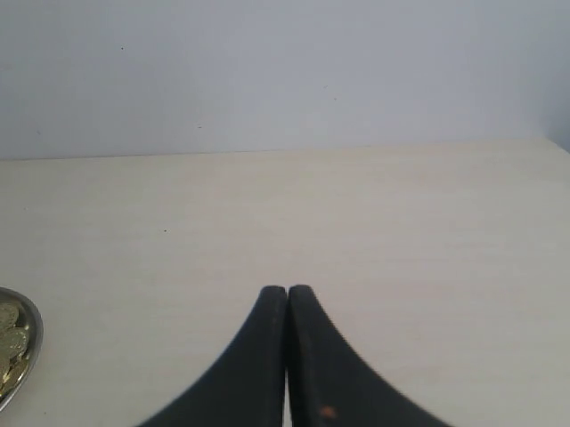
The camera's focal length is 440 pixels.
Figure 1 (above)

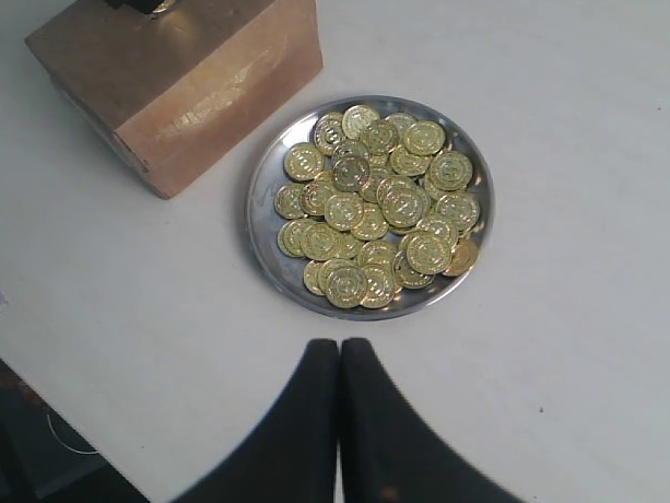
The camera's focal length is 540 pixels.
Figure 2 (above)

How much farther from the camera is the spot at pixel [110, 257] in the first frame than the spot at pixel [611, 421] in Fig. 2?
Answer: 0.100 metres
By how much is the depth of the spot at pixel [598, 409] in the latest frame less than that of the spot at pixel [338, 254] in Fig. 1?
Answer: 0.081 metres
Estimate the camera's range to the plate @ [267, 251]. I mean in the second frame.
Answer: 0.440 metres
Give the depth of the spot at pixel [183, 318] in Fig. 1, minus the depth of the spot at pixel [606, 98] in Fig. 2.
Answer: -0.074 metres
